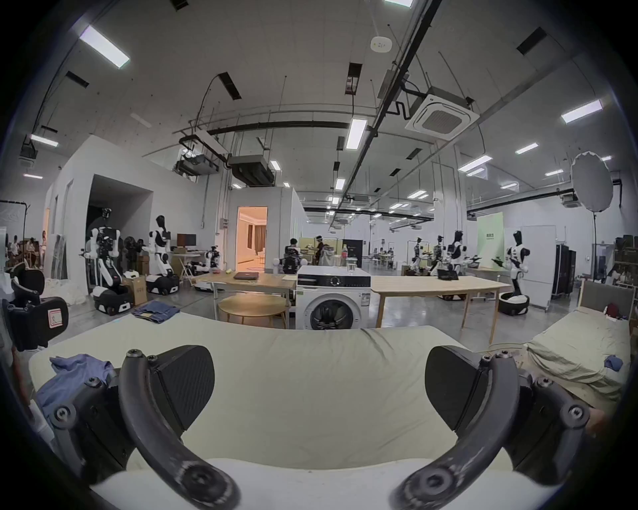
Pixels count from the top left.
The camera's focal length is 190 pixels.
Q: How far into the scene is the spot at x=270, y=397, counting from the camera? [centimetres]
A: Roughly 47.3 cm.
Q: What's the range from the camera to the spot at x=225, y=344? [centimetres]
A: Close to 75.7 cm.
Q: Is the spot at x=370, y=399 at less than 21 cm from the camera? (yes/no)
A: no
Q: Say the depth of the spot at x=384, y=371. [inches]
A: Around 24.8 in.
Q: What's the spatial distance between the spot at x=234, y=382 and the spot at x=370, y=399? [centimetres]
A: About 45.9 cm apart.
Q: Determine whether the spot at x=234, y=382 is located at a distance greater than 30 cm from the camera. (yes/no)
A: yes
